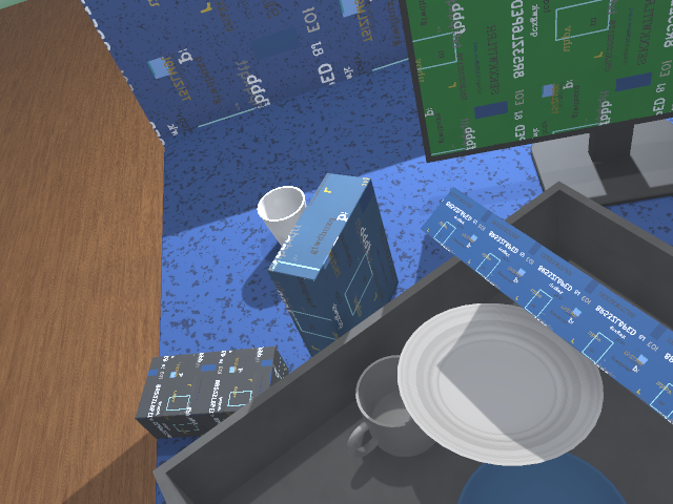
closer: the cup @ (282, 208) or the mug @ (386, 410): mug
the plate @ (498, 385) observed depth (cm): 66.2
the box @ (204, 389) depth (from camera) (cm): 77.2
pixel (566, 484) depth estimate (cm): 63.4
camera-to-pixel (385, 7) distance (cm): 118.9
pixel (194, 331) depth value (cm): 92.2
